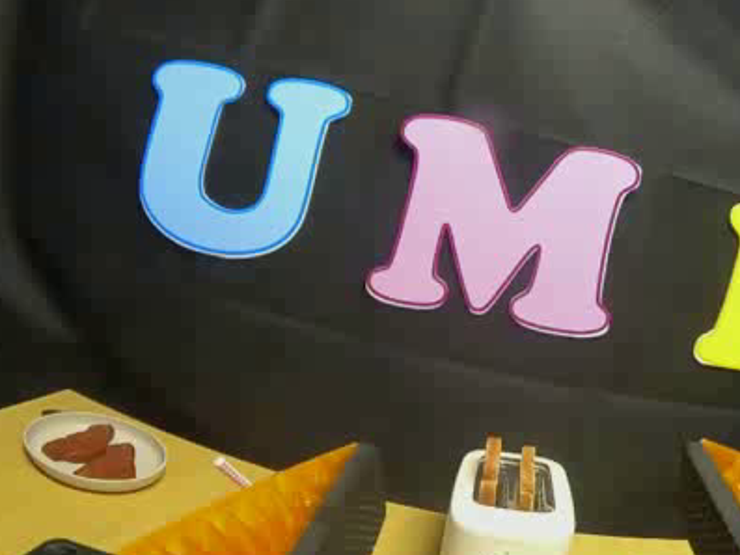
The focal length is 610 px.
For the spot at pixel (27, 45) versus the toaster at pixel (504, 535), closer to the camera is the toaster at pixel (504, 535).
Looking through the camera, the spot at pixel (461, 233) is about 81.2 centimeters away.
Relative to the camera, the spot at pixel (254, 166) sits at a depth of 86.9 centimeters.
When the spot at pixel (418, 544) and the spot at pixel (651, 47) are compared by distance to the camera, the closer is the spot at pixel (418, 544).
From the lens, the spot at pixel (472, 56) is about 79.9 centimeters away.
